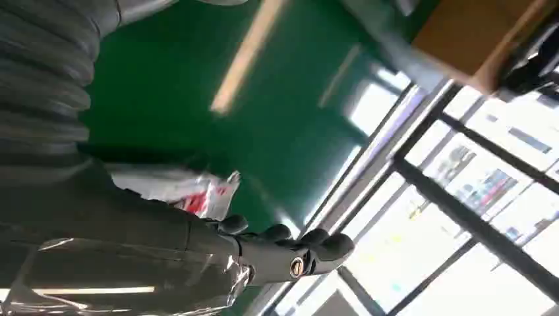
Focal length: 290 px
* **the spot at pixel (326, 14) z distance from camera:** 35.3 centimetres
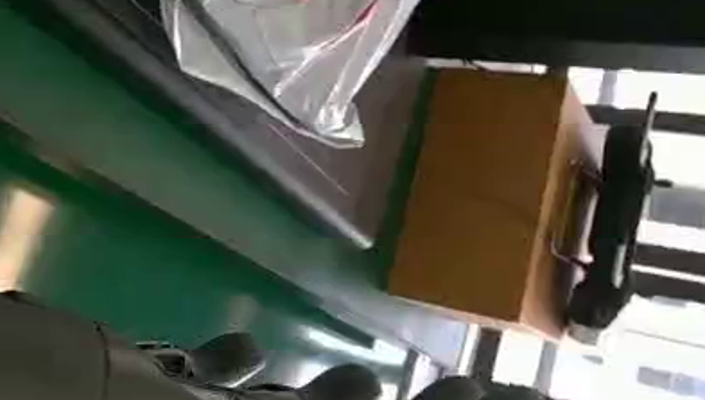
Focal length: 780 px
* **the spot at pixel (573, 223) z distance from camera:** 69.6 centimetres
